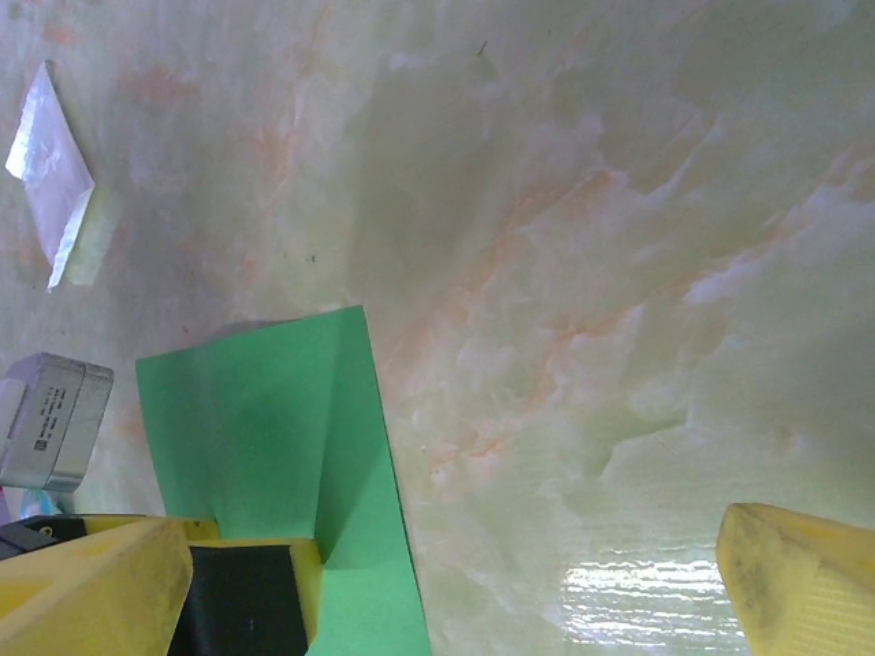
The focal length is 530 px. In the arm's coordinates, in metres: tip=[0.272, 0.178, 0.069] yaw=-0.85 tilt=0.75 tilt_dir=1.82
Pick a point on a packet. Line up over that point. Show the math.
Packet: at (49, 170)
Going straight down, the gripper lands at: (593, 446)
Offset right in the image ~ -0.355 m
Offset up in the image ~ 0.115 m
Image right, in the arm's axes = (cos(yaw), sin(yaw)) = (cos(-0.85), sin(-0.85)) = (0.660, -0.751)
Image up, in the arm's axes = (-sin(yaw), cos(yaw)) = (0.751, 0.660)
Move = offset right * image right + offset up * image up = -0.355 * (0.660, -0.751) + 0.115 * (0.751, 0.660) = (-0.148, 0.343) m
Goal = tip + move = (0.272, 0.178) + (-0.148, 0.343) = (0.124, 0.521) m
Length of the move = sqrt((-0.148)**2 + 0.343**2) = 0.374 m
Already lined up (within 0.02 m)? 0.374 >= 0.02, so no
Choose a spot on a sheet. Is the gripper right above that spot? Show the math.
Sheet: at (245, 424)
Going straight down, the gripper lands at: (593, 446)
Offset right in the image ~ -0.162 m
Offset up in the image ~ -0.021 m, ignoring height (the point only appears above the landing spot because of the viewpoint)
Image right, in the arm's axes = (cos(yaw), sin(yaw)) = (cos(-0.85), sin(-0.85)) = (0.660, -0.751)
Image up, in the arm's axes = (-sin(yaw), cos(yaw)) = (0.751, 0.660)
Move = offset right * image right + offset up * image up = -0.162 * (0.660, -0.751) + (-0.021) * (0.751, 0.660) = (-0.123, 0.108) m
Goal = tip + move = (0.272, 0.178) + (-0.123, 0.108) = (0.149, 0.286) m
Length of the move = sqrt((-0.123)**2 + 0.108**2) = 0.164 m
Lined up (within 0.02 m)? 0.164 >= 0.02, so no
